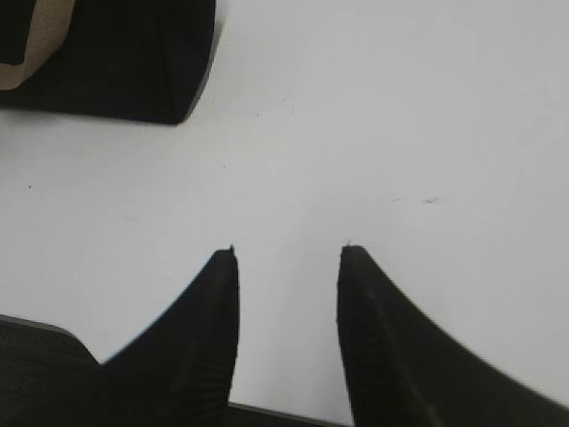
When you look at this photo, can you tell me which of the two, the bag at pixel (129,45) or the spot at pixel (193,87), is positioned farther away from the camera that took it?
Measured from the camera, the farther of the bag at pixel (129,45) and the spot at pixel (193,87) is the spot at pixel (193,87).

As seen in the photo, which lies farther from the camera: the spot at pixel (429,26) or the spot at pixel (565,269)?
Between the spot at pixel (565,269) and the spot at pixel (429,26), the one that lies farther from the camera is the spot at pixel (429,26).

What's the depth to the spot at pixel (391,291)?
The range from the camera to the spot at pixel (391,291) is 9.6 centimeters.

